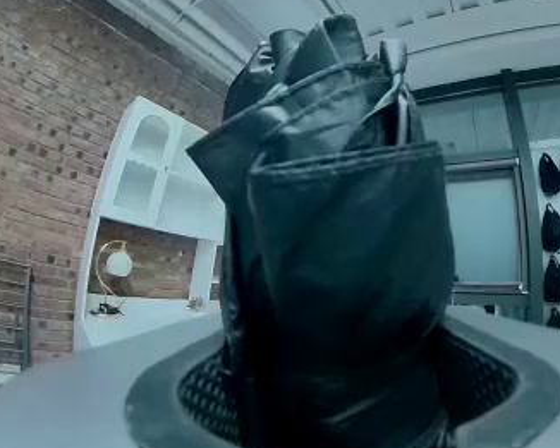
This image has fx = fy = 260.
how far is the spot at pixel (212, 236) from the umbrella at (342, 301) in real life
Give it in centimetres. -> 177.7 centimetres
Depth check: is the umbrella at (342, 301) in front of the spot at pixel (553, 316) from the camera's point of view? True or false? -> True.
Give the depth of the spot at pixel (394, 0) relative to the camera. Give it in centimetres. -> 127.6 centimetres or so.
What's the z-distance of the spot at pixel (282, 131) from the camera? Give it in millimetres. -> Depth: 79 millimetres.
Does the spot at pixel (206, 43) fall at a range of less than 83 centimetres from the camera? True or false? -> False.
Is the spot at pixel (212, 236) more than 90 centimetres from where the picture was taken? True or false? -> True.
